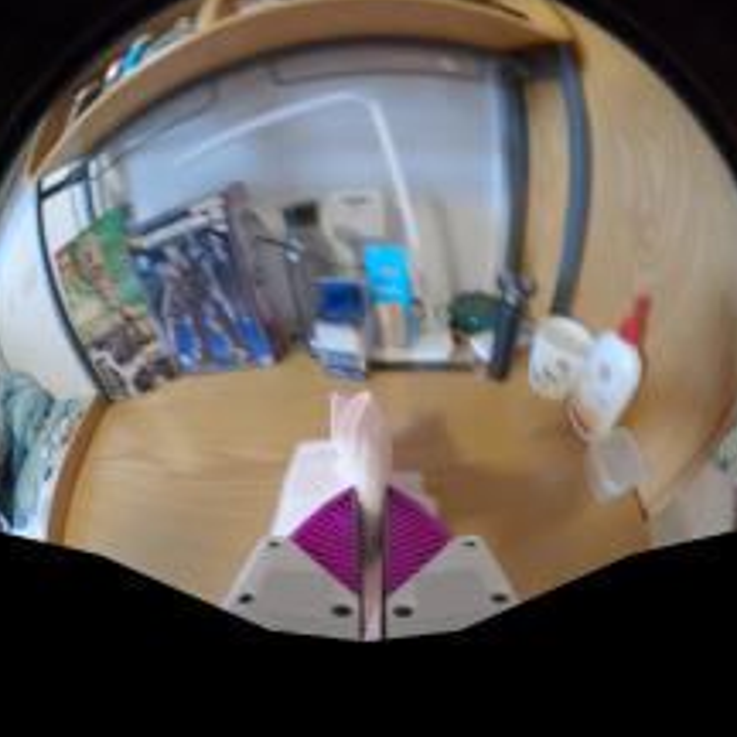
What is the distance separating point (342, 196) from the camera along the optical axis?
434 mm

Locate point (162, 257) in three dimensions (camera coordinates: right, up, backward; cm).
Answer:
(-30.2, 16.4, -33.6)

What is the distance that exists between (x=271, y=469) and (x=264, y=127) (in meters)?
0.560

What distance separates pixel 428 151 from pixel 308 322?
0.380m

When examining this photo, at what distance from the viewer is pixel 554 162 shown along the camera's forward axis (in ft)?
1.019

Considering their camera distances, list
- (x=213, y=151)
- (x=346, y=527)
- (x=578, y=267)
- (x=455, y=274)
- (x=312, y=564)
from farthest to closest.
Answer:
(x=455, y=274) > (x=213, y=151) > (x=578, y=267) > (x=346, y=527) > (x=312, y=564)

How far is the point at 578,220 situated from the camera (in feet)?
0.969

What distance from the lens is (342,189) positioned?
468mm

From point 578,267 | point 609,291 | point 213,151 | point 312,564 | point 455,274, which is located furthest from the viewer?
point 455,274

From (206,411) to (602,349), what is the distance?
0.574 meters

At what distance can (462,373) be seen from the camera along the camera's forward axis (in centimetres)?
44.8

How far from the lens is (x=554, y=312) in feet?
1.341

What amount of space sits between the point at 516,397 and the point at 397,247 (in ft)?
0.887

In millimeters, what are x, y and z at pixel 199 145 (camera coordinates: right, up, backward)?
(-318, 424, -365)

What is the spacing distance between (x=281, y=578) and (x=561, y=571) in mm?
301

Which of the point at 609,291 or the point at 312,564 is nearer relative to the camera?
the point at 312,564

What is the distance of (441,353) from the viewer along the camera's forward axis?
0.464m

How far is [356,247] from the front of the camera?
501 millimetres

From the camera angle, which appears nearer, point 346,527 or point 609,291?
point 346,527

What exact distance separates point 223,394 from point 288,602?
0.458m

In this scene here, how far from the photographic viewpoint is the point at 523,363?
0.452m

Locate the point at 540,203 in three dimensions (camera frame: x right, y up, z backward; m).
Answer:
(0.305, 0.293, -0.400)
